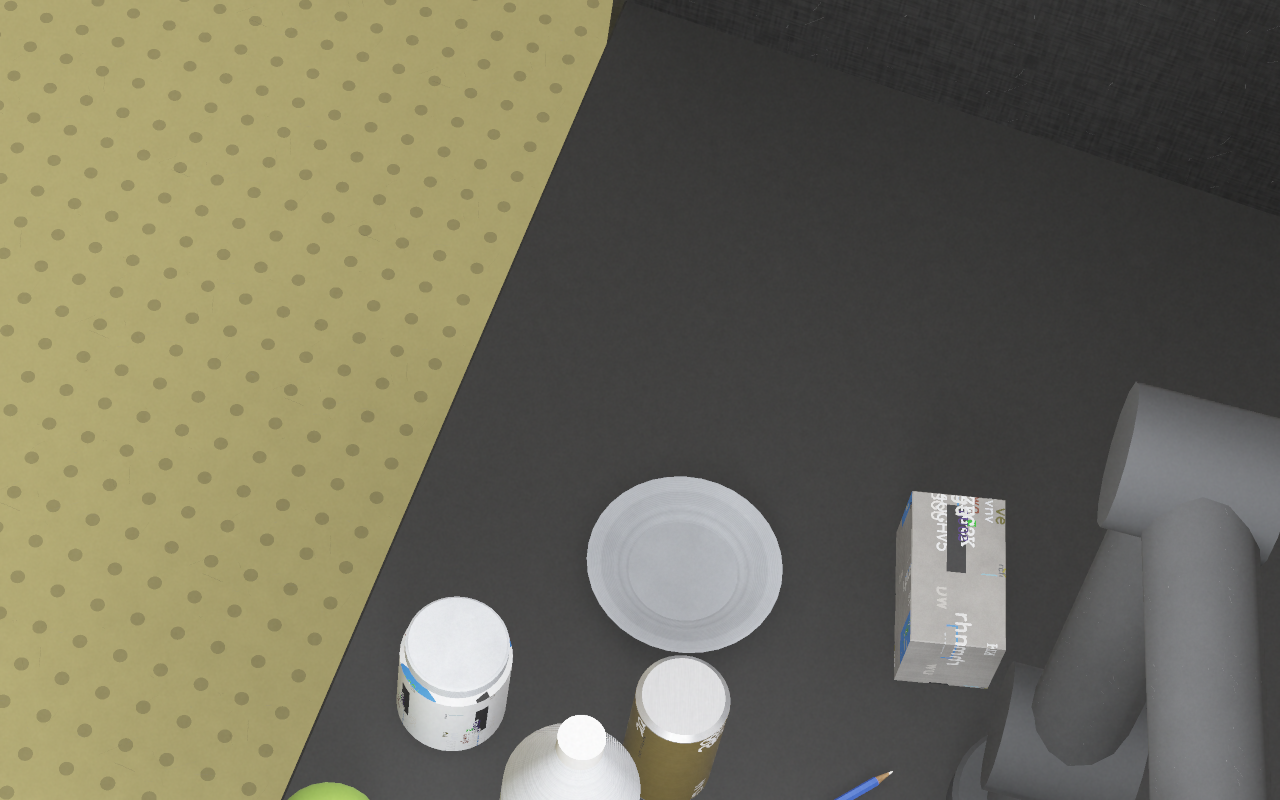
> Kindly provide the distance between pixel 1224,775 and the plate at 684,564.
2.1 ft
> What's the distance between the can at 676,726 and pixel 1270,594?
1.7 ft
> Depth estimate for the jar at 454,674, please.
6.7 ft
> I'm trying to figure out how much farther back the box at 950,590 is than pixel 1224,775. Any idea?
1.6 ft
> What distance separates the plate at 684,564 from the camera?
7.3 ft
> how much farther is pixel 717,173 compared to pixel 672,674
1.2 ft
